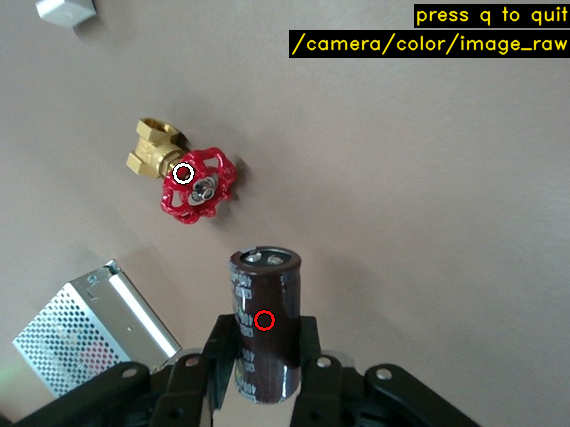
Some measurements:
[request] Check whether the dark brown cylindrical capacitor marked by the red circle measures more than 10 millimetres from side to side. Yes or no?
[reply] Yes.
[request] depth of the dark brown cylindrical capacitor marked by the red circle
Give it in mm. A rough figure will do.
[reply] 138 millimetres, roughly.
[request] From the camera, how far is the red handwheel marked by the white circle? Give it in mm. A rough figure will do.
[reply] Roughly 194 millimetres from the viewpoint.
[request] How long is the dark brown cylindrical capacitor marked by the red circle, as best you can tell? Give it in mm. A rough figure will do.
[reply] 67 millimetres or so.
